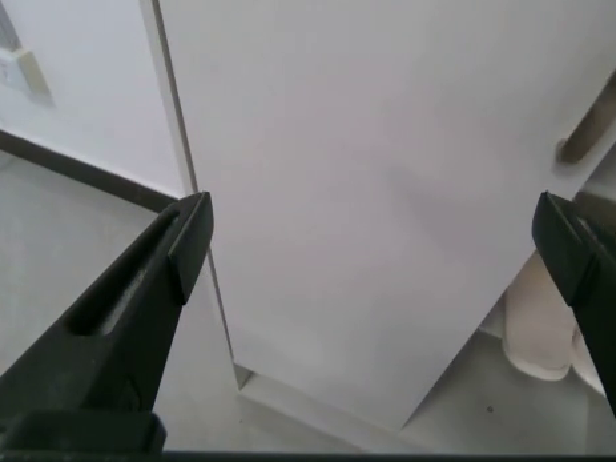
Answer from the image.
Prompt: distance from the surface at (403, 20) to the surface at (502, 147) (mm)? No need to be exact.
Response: 91

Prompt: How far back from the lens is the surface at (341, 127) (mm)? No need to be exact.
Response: 278

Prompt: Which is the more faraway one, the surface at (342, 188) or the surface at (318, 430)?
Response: surface at (318, 430)

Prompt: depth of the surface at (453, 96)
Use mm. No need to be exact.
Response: 234

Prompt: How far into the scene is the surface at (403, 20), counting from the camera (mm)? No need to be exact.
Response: 217

